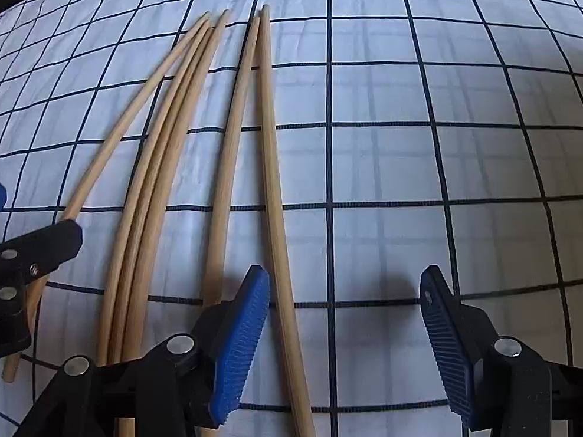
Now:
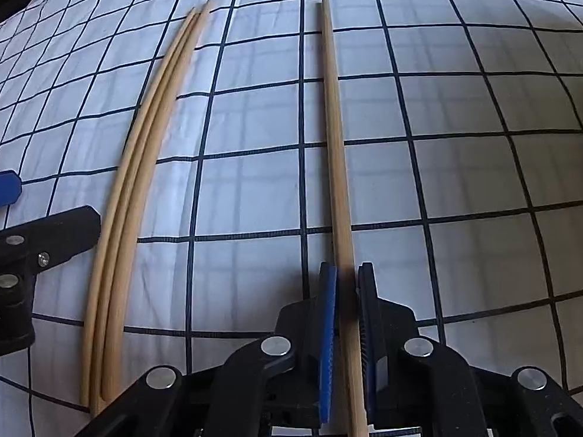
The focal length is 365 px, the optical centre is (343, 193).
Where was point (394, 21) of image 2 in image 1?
[429, 56]
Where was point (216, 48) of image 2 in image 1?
[232, 72]
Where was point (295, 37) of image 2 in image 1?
[322, 67]
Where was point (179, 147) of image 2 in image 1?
[190, 192]
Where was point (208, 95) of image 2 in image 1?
[221, 131]
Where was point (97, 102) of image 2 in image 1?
[97, 126]
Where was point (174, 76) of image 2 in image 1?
[185, 103]
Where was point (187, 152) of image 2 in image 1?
[200, 199]
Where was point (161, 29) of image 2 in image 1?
[170, 41]
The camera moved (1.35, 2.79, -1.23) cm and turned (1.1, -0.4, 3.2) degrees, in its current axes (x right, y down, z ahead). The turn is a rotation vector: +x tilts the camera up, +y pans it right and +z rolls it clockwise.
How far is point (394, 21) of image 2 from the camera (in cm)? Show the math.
Match in image 1: (429, 56)
Lens distortion: too large to triangulate
Depth ≈ 19.2 cm
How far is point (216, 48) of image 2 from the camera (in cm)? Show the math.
Match in image 1: (232, 72)
Lens distortion: too large to triangulate
Depth ≈ 18.9 cm
